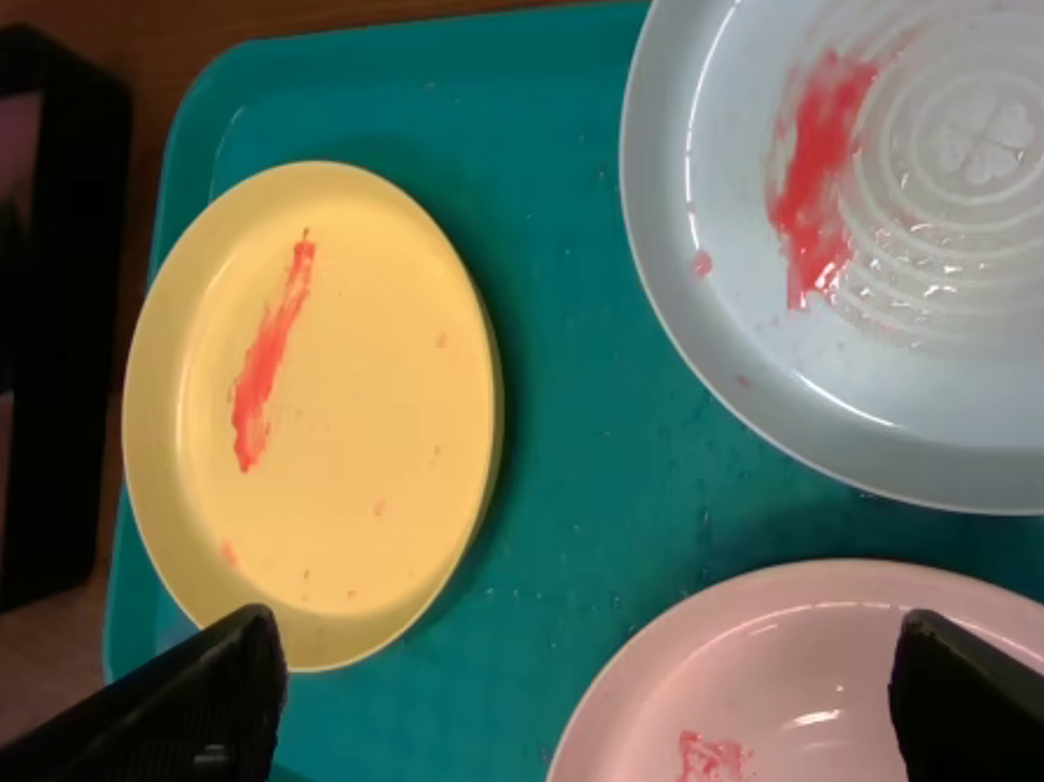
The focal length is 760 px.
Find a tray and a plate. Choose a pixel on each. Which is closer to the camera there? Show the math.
Tray: at (650, 503), depth: about 23.6 cm
Plate: at (314, 395), depth: about 29.7 cm
Depths: 23.6 < 29.7
Closer: tray
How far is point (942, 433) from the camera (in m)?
0.196
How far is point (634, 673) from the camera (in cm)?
21.6
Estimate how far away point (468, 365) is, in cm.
26.5
